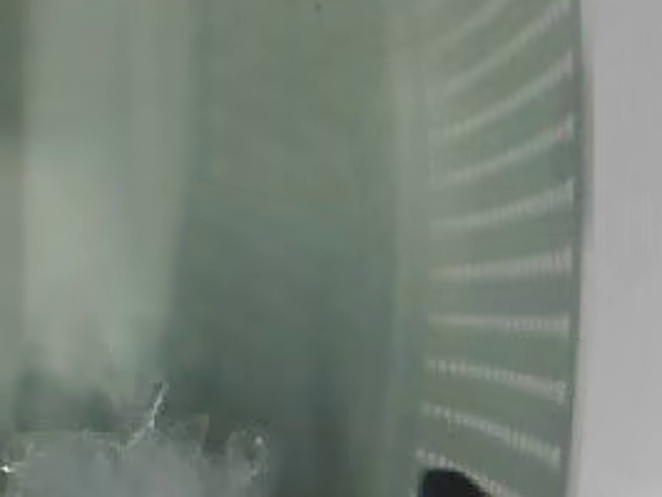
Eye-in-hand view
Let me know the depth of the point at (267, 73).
Around 297 mm
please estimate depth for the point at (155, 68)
Around 295 mm
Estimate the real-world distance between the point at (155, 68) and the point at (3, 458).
Around 101 mm
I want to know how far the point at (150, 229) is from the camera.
Around 293 mm
